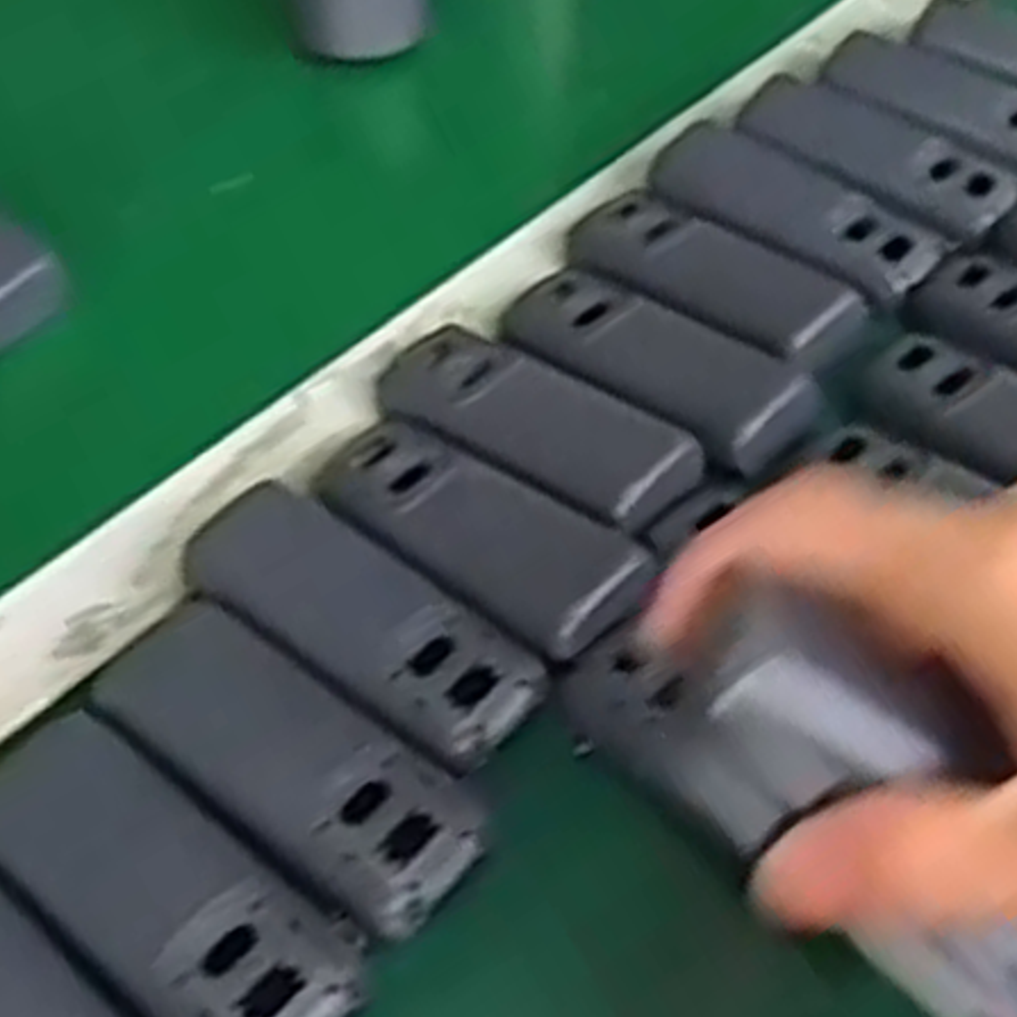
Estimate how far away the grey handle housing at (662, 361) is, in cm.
53.6
